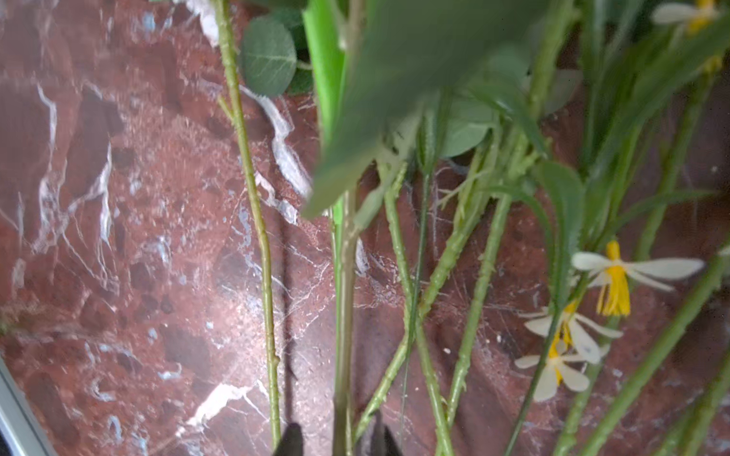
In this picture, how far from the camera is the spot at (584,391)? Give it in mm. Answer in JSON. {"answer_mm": 153}
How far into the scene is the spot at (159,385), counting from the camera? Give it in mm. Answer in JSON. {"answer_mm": 177}
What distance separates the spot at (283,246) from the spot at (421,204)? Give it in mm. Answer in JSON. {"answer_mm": 76}
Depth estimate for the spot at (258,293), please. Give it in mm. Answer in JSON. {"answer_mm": 175}
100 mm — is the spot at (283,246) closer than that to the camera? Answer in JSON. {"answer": false}
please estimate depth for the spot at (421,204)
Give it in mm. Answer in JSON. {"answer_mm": 169}
